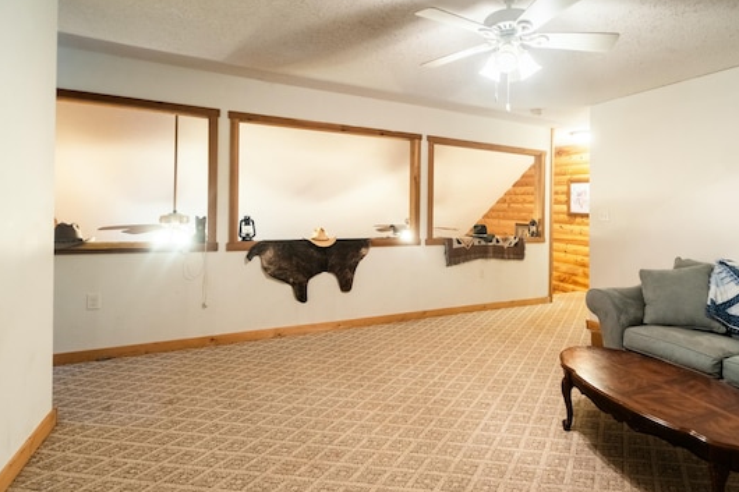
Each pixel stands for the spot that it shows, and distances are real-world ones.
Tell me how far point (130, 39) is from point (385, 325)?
3.37m

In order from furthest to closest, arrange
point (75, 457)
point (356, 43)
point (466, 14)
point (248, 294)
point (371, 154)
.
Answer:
1. point (371, 154)
2. point (248, 294)
3. point (356, 43)
4. point (466, 14)
5. point (75, 457)

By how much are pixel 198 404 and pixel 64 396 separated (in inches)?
35.1

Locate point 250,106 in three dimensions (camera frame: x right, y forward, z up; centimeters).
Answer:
(-109, 409, 129)

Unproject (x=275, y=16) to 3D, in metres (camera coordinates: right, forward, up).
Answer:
(-0.59, 2.78, 1.45)

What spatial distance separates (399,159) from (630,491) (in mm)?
4547

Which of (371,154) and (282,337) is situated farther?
(371,154)

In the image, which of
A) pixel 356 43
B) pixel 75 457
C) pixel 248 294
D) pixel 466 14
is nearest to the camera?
pixel 75 457

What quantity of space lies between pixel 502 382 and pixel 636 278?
2.16 meters

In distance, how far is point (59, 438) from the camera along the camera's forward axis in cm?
235

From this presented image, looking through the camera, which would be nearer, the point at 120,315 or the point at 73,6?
the point at 73,6

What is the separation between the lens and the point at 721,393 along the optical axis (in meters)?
1.87

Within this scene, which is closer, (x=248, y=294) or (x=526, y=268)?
(x=248, y=294)

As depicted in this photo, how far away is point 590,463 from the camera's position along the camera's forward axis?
2.02 m

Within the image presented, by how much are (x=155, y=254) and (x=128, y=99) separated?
4.19 ft

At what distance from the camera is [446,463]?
6.73 feet

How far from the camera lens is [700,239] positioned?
364cm

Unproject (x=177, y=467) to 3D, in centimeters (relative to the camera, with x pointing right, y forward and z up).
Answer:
(-88, 206, -103)

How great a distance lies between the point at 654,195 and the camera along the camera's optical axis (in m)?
3.99

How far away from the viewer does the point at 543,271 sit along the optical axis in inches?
235

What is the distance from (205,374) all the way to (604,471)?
2667mm

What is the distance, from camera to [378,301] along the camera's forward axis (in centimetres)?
478

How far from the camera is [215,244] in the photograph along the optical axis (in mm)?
4014
